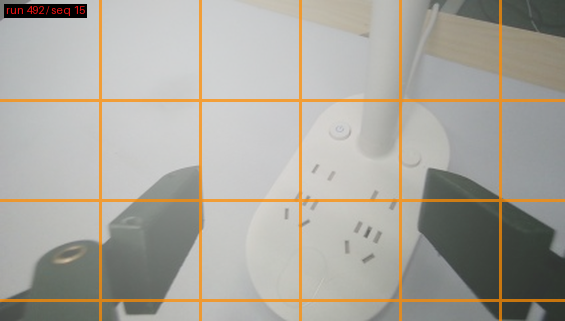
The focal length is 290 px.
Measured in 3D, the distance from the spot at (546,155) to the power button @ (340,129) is 0.152 meters.
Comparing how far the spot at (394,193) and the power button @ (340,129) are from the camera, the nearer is the spot at (394,193).
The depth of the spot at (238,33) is 0.352 meters.
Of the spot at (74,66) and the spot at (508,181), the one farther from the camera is the spot at (74,66).
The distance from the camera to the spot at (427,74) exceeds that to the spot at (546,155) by 0.057 meters.
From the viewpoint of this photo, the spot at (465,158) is 0.222 meters away.
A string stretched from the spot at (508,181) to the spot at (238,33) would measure 0.310 meters.
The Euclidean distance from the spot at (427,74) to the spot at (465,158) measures 0.092 meters.
